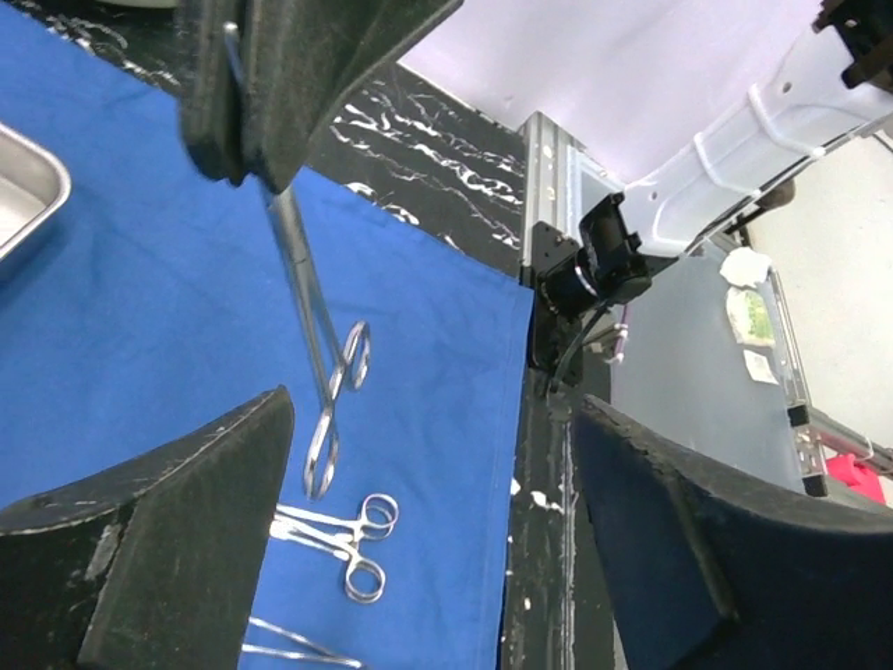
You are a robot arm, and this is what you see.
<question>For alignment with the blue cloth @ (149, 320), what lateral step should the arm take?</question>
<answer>19.3 centimeters to the left</answer>
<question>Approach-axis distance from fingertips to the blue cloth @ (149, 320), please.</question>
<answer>around 16.3 centimeters</answer>
